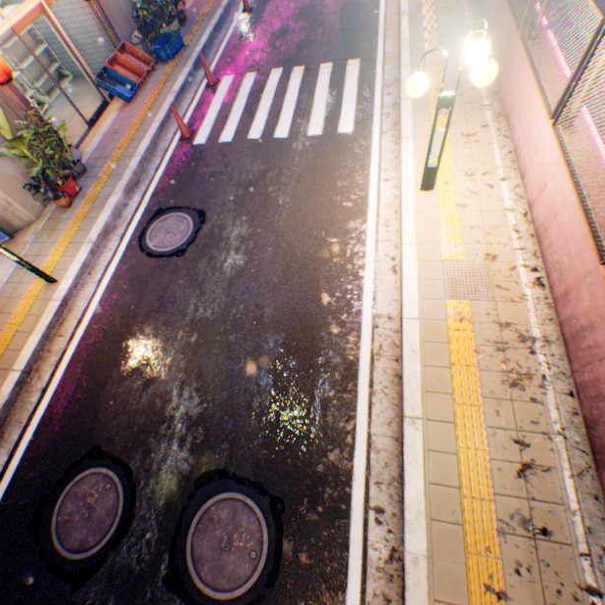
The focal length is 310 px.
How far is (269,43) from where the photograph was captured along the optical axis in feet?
32.8

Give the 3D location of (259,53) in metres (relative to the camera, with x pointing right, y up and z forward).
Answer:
(-1.35, 7.86, 9.79)

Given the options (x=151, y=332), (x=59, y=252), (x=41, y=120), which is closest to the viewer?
(x=151, y=332)

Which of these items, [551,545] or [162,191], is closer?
[551,545]

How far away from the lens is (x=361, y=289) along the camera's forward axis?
5.21m

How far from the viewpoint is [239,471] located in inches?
166

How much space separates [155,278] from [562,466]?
6704 millimetres

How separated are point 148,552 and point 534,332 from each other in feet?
18.8

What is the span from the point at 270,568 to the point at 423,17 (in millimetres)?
12671

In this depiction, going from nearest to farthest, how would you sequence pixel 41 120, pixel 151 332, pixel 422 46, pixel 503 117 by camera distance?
pixel 151 332
pixel 503 117
pixel 41 120
pixel 422 46

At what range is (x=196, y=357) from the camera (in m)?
5.12

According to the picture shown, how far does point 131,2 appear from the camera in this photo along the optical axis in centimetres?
996

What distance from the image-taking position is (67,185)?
716cm

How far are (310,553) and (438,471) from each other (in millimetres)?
1765

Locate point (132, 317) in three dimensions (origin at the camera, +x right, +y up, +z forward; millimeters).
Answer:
(-3128, -278, 5728)

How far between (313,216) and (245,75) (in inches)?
247

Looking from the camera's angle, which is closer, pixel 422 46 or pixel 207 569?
pixel 207 569

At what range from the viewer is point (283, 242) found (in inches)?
235

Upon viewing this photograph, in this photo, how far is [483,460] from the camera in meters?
3.65

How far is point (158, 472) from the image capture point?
4381 mm

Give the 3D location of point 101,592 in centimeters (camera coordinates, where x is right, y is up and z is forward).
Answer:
(-246, -354, 383)

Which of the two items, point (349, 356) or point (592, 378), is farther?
point (349, 356)

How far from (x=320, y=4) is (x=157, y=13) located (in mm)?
5867
